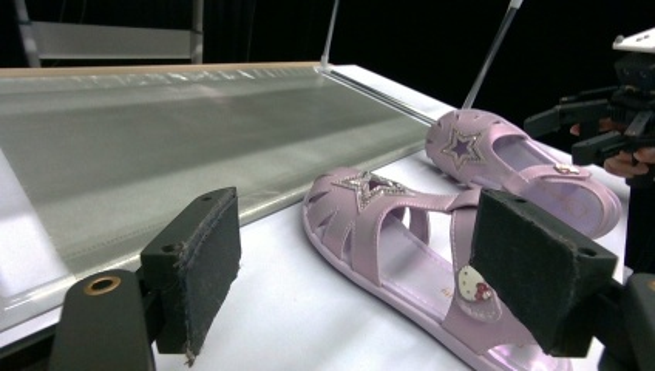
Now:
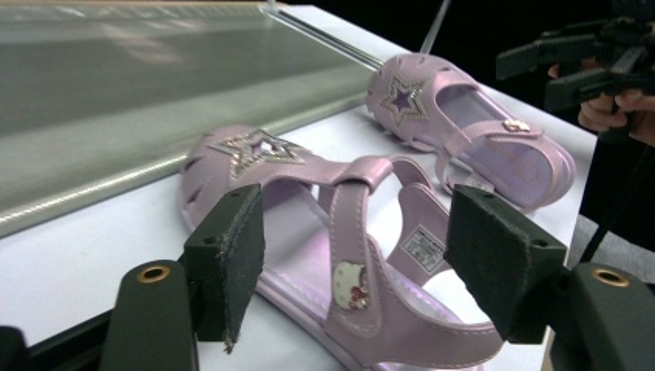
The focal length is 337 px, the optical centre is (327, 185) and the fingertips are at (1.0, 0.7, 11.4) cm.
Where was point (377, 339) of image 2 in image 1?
[497, 324]
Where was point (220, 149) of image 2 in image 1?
[343, 185]
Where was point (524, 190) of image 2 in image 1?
[574, 225]
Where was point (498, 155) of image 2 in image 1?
[547, 194]
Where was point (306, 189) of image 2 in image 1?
[398, 219]
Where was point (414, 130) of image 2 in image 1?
[473, 173]
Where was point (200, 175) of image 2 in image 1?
[329, 205]
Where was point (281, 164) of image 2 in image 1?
[397, 196]
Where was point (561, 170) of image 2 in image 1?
[610, 206]
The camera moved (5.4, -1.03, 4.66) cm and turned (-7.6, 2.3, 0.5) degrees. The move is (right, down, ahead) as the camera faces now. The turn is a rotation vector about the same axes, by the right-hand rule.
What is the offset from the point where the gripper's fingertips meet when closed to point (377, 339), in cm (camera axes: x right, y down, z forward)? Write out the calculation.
Same point in image 1: (497, 324)
Lens distortion: small
Corrected for the turn = (497, 324) rotated by (7.6, -2.3, -0.5) degrees = (474, 271)
Disparity in x = 474 - 377 = 97 px
Pixels from centre = 474 - 327 = 147 px
Depth = (focal length × move right - pixels from centre × move ahead) / disparity = (337 × 5.4 - 147 × 4.66) / 97 = (1819.8 - 685.02) / 97 = 1134.78 / 97 = 11.7 cm
Right of the camera = (x - centre x) × depth / focal length = (377 - 327) × 11.7 / 337 = 1.7 cm
Down from the camera = (y - centre y) × depth / focal length = (339 - 185) × 11.7 / 337 = 5.3 cm
Offset = (right, down, depth) - fingertips = (1.7, 5.3, 11.7) - (1.0, 0.7, 11.4) = (0.7, 4.6, 0.3) cm
Is that point where the fingertips would close? no
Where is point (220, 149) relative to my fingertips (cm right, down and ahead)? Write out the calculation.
Same point in image 1: (343, 185)
Lens distortion: small
Corrected for the turn = (343, 185) rotated by (7.6, -2.3, -0.5) degrees = (329, 140)
Disparity in x = 329 - 220 = 109 px
Pixels from centre = 329 - 327 = 2 px
Depth = (focal length × move right - pixels from centre × move ahead) / disparity = (337 × 5.4 - 2 × 4.66) / 109 = (1819.8 - 9.32) / 109 = 1810.48 / 109 = 16.6 cm
Right of the camera = (x - centre x) × depth / focal length = (220 - 327) × 16.6 / 337 = -5.3 cm
Down from the camera = (y - centre y) × depth / focal length = (149 - 185) × 16.6 / 337 = -1.8 cm
Offset = (right, down, depth) - fingertips = (-5.3, -1.8, 16.6) - (1.0, 0.7, 11.4) = (-6.3, -2.5, 5.2) cm
Is that point where the fingertips would close? no
